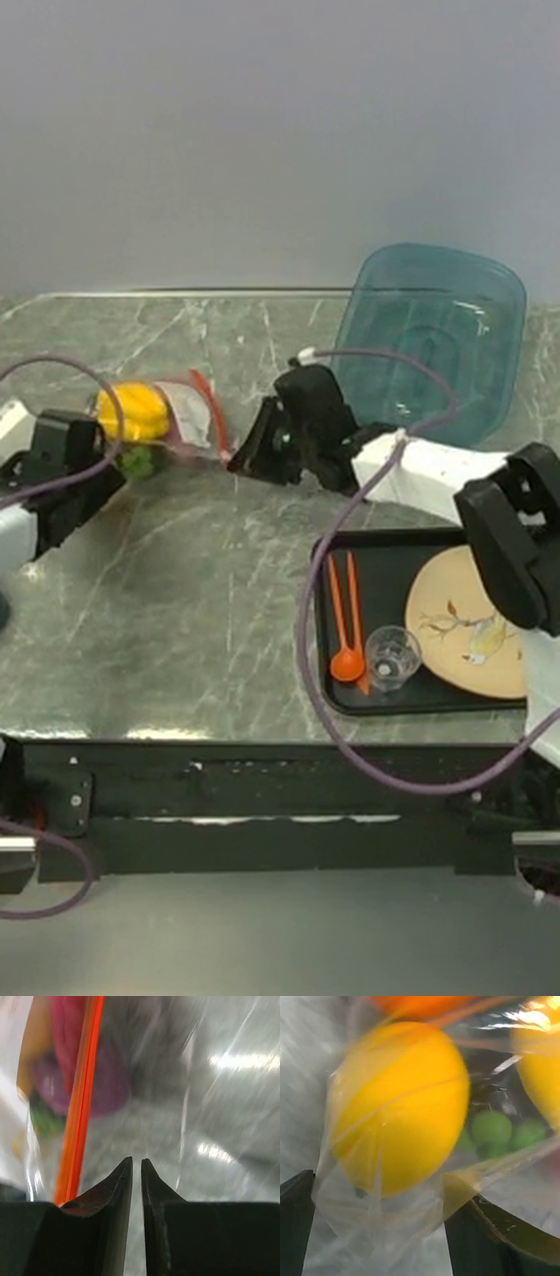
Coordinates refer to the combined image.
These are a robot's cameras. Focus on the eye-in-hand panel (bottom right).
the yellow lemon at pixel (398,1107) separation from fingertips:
3 cm
